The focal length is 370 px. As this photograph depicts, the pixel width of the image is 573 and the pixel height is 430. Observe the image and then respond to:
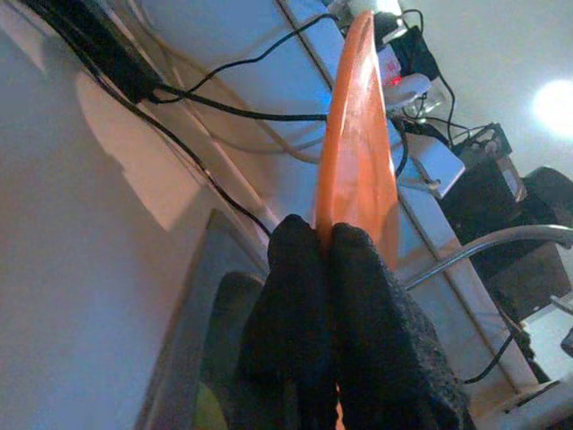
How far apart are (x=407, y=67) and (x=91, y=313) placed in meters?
0.491

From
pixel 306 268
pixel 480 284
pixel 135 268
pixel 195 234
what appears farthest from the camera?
pixel 480 284

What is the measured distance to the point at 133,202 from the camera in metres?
0.279

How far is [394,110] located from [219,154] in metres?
0.234

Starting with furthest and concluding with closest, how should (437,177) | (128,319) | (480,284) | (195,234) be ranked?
1. (480,284)
2. (437,177)
3. (195,234)
4. (128,319)

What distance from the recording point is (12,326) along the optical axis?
141 millimetres

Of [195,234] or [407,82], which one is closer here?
[195,234]

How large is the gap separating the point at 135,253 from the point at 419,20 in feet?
1.646

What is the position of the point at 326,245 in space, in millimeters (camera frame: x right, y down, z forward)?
(10, 7, 92)

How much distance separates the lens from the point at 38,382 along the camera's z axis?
0.136 metres

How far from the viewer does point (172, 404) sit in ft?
0.622

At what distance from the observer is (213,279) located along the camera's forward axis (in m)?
0.326

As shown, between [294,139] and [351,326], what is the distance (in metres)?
0.431

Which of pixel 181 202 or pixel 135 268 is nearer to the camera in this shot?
pixel 135 268

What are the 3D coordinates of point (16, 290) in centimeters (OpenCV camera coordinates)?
(-11.5, 3.1, 15.1)

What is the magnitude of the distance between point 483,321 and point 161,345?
54.9 cm

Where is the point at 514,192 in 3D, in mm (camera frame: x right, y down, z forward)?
(404, -47, 633)

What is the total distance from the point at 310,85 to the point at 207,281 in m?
0.274

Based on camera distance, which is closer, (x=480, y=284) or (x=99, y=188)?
(x=99, y=188)

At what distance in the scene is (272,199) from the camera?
20.06 inches

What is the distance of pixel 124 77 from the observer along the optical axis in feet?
1.225

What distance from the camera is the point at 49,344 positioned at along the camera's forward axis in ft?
0.490

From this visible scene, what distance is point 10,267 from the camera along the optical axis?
0.154 metres
